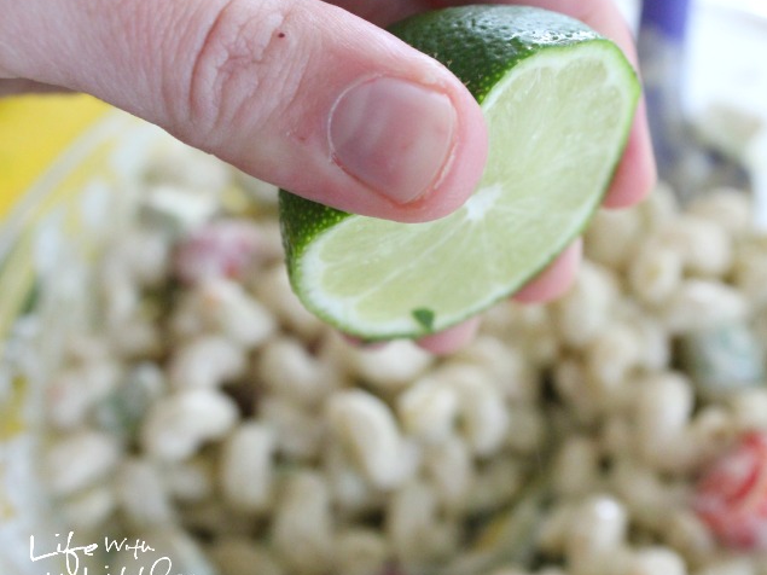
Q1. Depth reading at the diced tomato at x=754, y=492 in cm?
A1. 21.5 cm

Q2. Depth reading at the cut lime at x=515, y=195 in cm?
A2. 17.9 cm

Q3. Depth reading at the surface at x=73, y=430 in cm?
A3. 23.0 cm

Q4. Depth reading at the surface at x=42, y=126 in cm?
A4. 27.7 cm

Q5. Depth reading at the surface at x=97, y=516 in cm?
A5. 22.1 cm

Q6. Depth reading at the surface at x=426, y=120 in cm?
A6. 13.8 cm

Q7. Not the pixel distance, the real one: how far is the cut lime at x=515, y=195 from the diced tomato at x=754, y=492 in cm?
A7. 6.7 cm

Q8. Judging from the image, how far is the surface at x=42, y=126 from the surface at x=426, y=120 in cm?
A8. 16.1 cm

